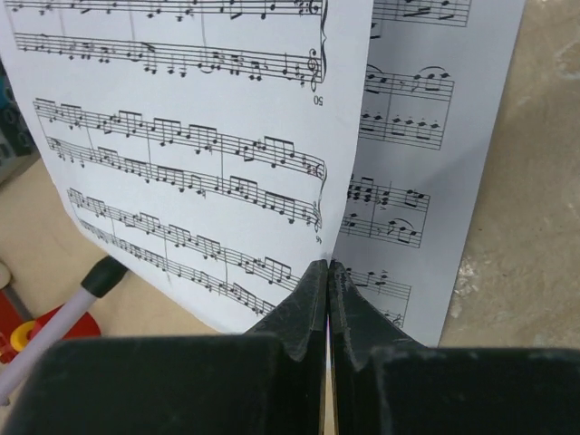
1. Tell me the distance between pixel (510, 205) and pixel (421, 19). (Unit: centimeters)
7.6cm.
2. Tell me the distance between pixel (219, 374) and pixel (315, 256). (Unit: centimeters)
13.6cm.
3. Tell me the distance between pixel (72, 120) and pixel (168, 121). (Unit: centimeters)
6.6cm.
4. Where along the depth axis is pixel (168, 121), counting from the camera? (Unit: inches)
7.2in.
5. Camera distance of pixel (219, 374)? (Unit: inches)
1.3in.
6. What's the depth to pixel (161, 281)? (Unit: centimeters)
22.5cm.
